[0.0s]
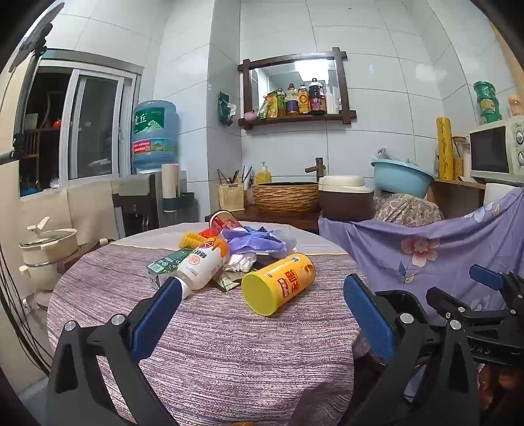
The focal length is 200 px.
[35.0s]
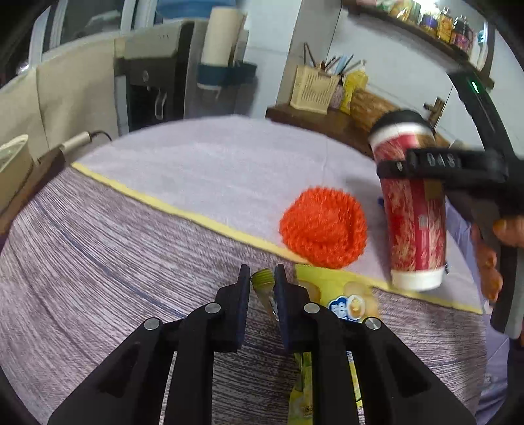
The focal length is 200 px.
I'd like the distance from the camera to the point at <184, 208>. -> 203 millimetres
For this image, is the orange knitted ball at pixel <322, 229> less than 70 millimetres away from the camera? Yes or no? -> no
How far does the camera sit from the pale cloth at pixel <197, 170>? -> 246 millimetres
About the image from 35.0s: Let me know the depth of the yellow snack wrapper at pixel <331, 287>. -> 148 millimetres
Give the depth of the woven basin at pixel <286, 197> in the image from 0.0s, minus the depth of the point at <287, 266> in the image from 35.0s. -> 704 millimetres
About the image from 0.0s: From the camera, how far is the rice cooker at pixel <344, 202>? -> 746 millimetres
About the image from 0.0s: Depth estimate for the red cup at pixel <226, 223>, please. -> 563 millimetres
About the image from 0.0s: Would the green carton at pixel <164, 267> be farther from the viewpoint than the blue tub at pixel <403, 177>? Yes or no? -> no
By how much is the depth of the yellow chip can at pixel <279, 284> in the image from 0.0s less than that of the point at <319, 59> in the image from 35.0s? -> 272 millimetres
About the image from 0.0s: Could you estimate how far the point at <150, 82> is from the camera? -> 1006 millimetres
